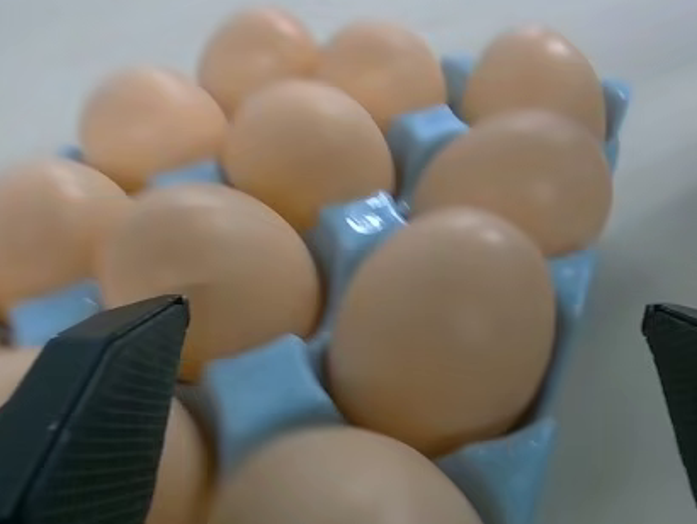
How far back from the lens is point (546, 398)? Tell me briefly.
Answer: Somewhere near 0.124 meters.
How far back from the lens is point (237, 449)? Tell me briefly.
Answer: Somewhere near 0.114 meters.
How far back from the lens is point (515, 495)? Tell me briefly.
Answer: Somewhere near 0.109 meters.
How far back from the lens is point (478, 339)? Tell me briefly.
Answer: Somewhere near 0.114 meters.
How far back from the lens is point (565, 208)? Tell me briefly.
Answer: Somewhere near 0.145 meters.
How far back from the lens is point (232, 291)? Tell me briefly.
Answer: Somewhere near 0.131 meters.
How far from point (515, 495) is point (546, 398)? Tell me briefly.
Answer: Around 0.022 meters.
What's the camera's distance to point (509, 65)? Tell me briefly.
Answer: I'd say 0.189 meters.
